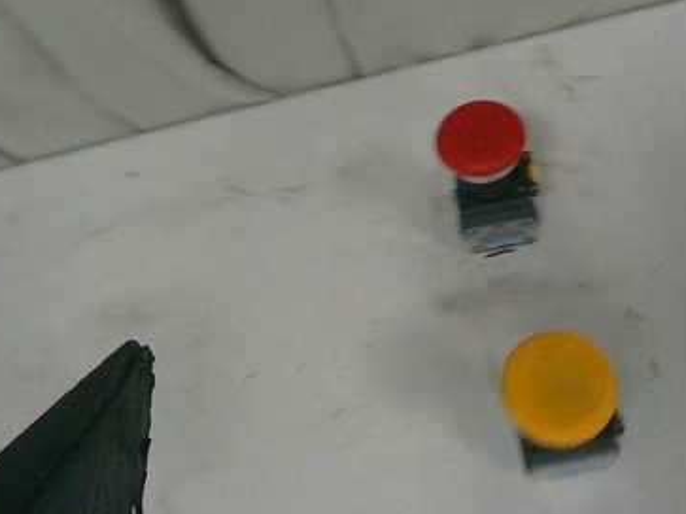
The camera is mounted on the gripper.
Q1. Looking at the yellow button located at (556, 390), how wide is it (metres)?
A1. I'd put it at 0.037 m.

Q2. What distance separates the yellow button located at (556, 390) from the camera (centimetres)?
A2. The camera is 24.6 cm from the yellow button located at (556, 390).

